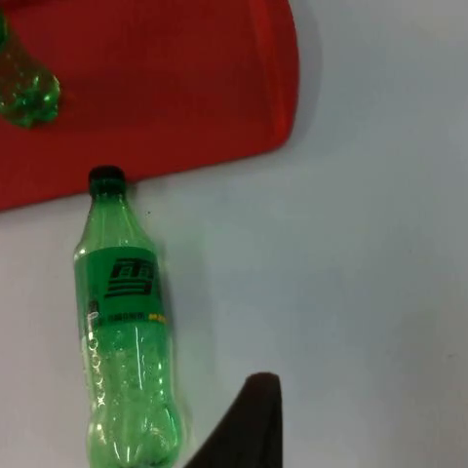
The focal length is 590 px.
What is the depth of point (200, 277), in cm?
48.6
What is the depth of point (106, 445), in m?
0.401
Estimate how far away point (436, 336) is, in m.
0.447
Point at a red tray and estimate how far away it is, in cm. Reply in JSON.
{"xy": [176, 85], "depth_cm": 56.4}
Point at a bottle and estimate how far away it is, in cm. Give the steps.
Position in the image: (134, 433)
Edge pixels: (79, 320), (163, 315)
Span in pixels = √((163 - 79)² + (320 - 315)²) = 84 px
True span ≈ 5.8 cm
Distance from the camera = focal length · true span / span in pixels = 590 · 5.8 / 84 = 40.7 cm
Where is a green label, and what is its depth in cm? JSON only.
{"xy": [118, 292], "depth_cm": 42.4}
